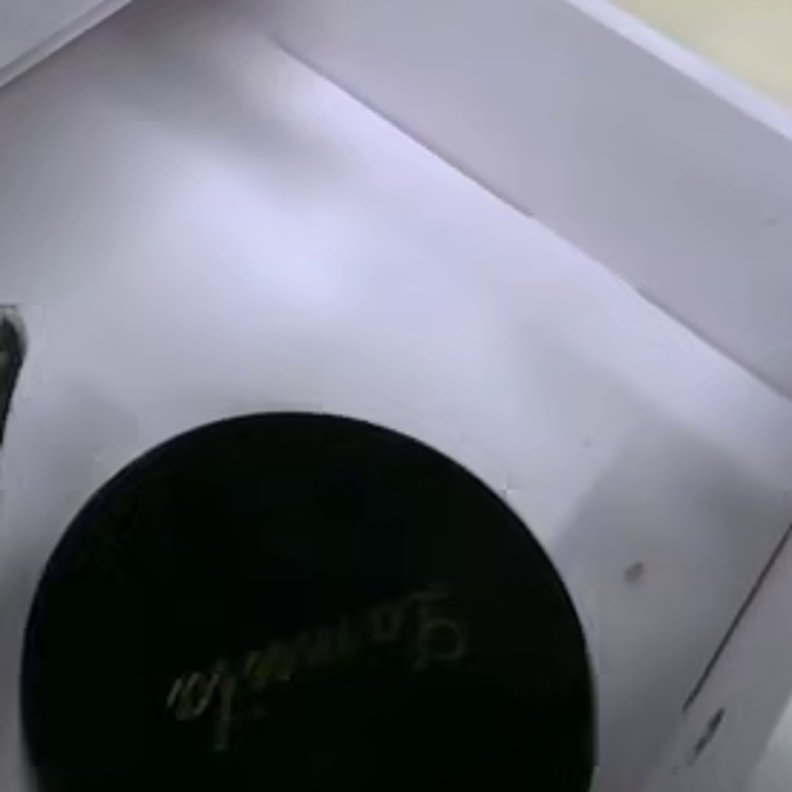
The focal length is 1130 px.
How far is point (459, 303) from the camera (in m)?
0.17
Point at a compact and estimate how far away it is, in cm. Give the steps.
Pixel: (309, 672)
Edge pixels: (24, 682), (591, 682)
Apparent size = 591 - 24 = 567 px
Physical size ≈ 5.1 cm
Depth = focal length × physical size / apparent size = 1130 × 5.1 / 567 = 10.2 cm
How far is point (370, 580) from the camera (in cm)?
10.5
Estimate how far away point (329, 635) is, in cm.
10.1
